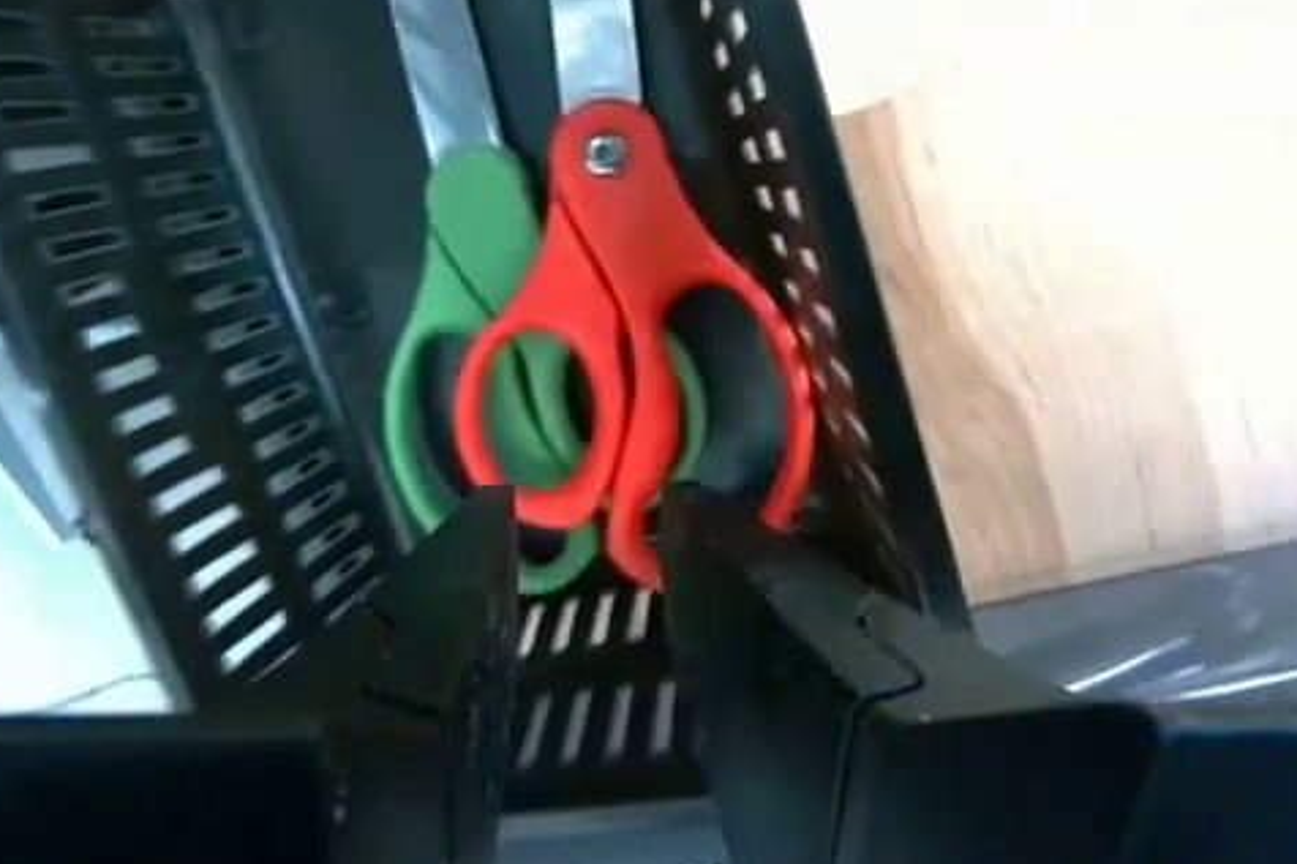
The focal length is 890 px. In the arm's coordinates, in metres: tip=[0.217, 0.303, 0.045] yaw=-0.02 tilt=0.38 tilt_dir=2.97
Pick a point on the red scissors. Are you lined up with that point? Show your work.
Red scissors: at (717, 442)
Going straight down, the gripper lands at: (666, 443)
Gap right in the image ≈ 0.006 m
Gap up in the image ≈ -0.003 m
Image right, in the arm's axes = (cos(yaw), sin(yaw)) = (cos(-0.02), sin(-0.02)) = (1.000, -0.020)
Image up, in the arm's axes = (-sin(yaw), cos(yaw)) = (0.020, 1.000)
Move = gap right × image right + gap up × image up = 0.006 × (1.000, -0.020) + (-0.003) × (0.020, 1.000) = (0.006, -0.003) m
Target = tip + move = (0.217, 0.303) + (0.006, -0.003) = (0.223, 0.300) m
Length of the move = √(0.006² + (-0.003)²) = 0.007 m
Lined up (within 0.02 m)? 0.007 < 0.02, so yes
